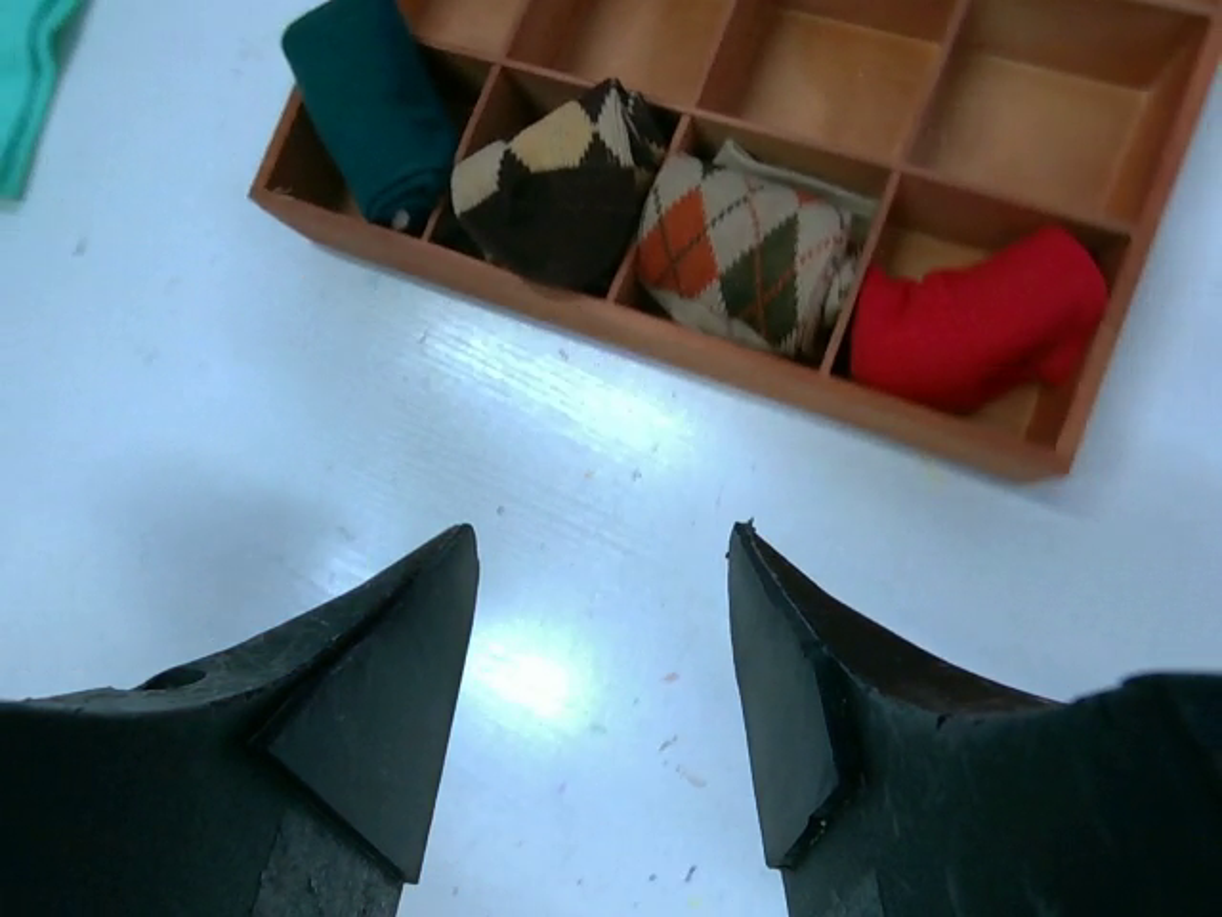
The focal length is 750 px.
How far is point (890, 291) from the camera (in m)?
0.275
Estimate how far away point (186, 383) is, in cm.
37.5
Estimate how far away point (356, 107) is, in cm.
29.5
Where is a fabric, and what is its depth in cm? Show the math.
Position in the image: (548, 199)
Edges: (486, 251), (663, 154)
Size in pixels = √((663 − 486)² + (251 − 154)²) = 202 px
True size ≈ 7.8 cm
Depth = focal length × true size ÷ size in pixels = 750 × 7.8 ÷ 202 = 29.0 cm
